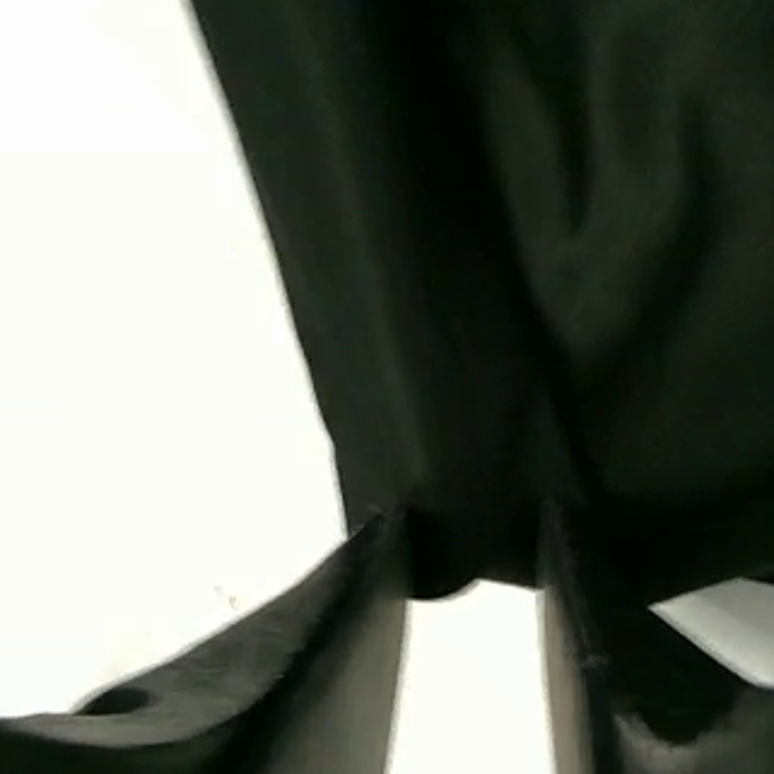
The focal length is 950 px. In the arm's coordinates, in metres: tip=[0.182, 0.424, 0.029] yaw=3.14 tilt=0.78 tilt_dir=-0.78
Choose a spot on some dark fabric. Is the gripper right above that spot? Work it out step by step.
Dark fabric: pixel (772, 203)
Spot straight below the gripper: (473, 534)
Offset right in the picture ~ 0.038 m
Offset up in the picture ~ 0.053 m
Picture right, in the arm's axes = (cos(yaw), sin(yaw)) = (cos(3.14), sin(3.14)) = (-1.000, 0.002)
Picture up, in the arm's axes = (-sin(yaw), cos(yaw)) = (-0.002, -1.000)
Move = offset right * picture right + offset up * picture up = 0.038 * (-1.000, 0.002) + 0.053 * (-0.002, -1.000) = (-0.038, -0.053) m
Goal = tip + move = (0.182, 0.424) + (-0.038, -0.053) = (0.144, 0.371) m
Distance to move = sqrt((-0.038)**2 + (-0.053)**2) = 0.065 m
Lined up (within 0.02 m)? 0.065 >= 0.02, so no
